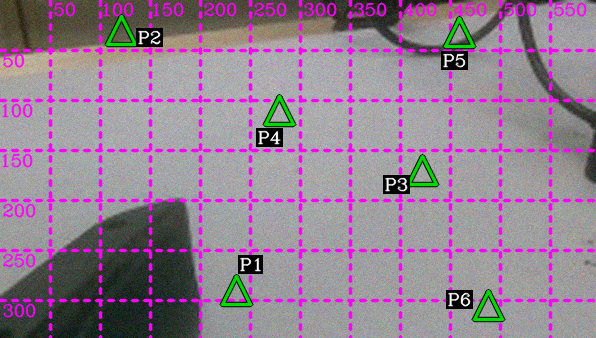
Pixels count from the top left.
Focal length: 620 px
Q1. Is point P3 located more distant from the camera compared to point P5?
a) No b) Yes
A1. a) No

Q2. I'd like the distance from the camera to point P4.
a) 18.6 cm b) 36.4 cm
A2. b) 36.4 cm

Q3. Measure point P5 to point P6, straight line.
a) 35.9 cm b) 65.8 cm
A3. a) 35.9 cm

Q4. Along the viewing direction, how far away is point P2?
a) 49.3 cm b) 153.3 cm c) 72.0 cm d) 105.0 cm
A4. b) 153.3 cm

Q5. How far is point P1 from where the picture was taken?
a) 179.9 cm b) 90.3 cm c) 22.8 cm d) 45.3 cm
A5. c) 22.8 cm

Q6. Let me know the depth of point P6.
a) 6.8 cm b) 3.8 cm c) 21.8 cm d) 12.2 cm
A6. c) 21.8 cm

